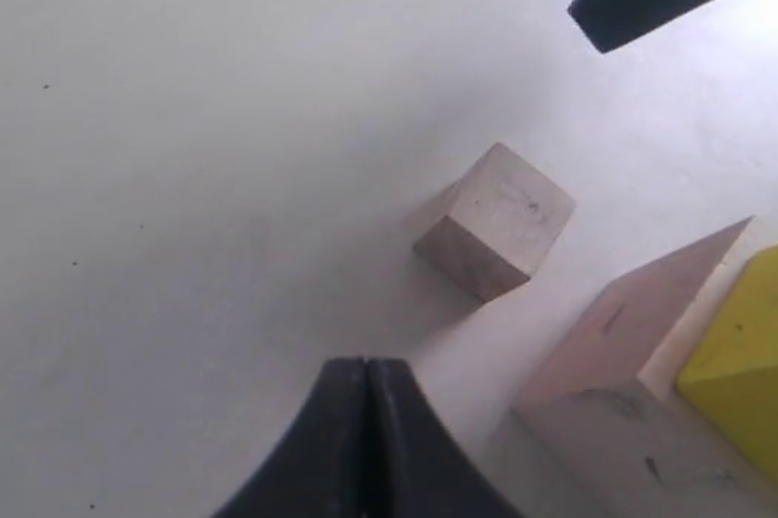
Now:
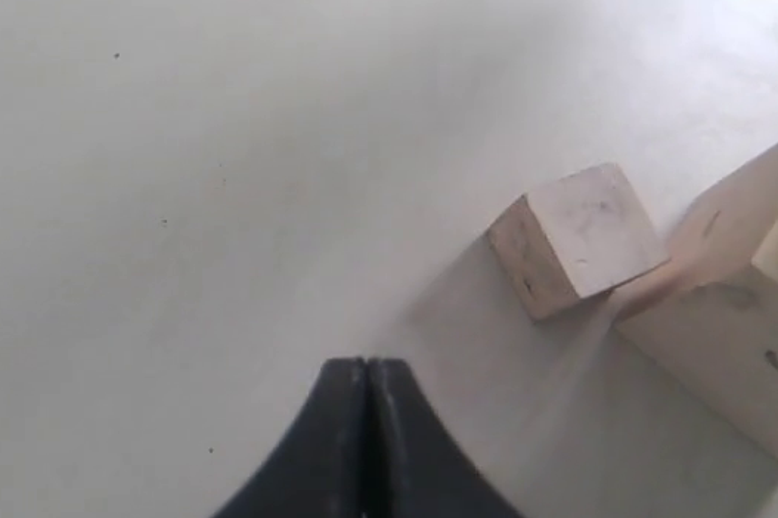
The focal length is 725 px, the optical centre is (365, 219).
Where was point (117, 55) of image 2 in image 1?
[42, 78]
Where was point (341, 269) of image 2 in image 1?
[248, 325]
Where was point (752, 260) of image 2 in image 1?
[637, 374]
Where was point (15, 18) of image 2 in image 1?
out of view
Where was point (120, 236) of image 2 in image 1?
[19, 271]
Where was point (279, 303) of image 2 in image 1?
[179, 355]
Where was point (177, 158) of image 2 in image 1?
[92, 193]
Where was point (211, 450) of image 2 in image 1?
[87, 506]
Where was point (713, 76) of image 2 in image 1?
[637, 164]
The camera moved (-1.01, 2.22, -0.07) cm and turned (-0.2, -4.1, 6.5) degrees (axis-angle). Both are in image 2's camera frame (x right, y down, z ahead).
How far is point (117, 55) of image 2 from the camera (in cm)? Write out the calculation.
In image 1: (42, 78)
Lens distortion: small
With the camera's turn undone = (42, 78) rotated by (0.2, 4.1, -6.5) degrees = (89, 113)
Shift in y = 113 - 55 = 58 px
Pixels from centre = 113 - 219 = -106 px
Depth = (focal length * move down - pixels from centre * move ahead) / shift = (725 * 2.22 - (-106) * (-0.07)) / 58 = (1609.5 - 7.42) / 58 = 1602.08 / 58 = 27.6 cm
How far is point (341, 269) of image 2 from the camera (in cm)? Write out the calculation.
In image 1: (248, 325)
Lens distortion: small
With the camera's turn undone = (248, 325) rotated by (0.2, 4.1, -6.5) degrees = (313, 331)
Shift in y = 331 - 269 = 62 px
Pixels from centre = 331 - 219 = 112 px
Depth = (focal length * move down - pixels from centre * move ahead) / shift = (725 * 2.22 - 112 * (-0.07)) / 62 = (1609.5 - (-7.84)) / 62 = 1617.34 / 62 = 26.1 cm
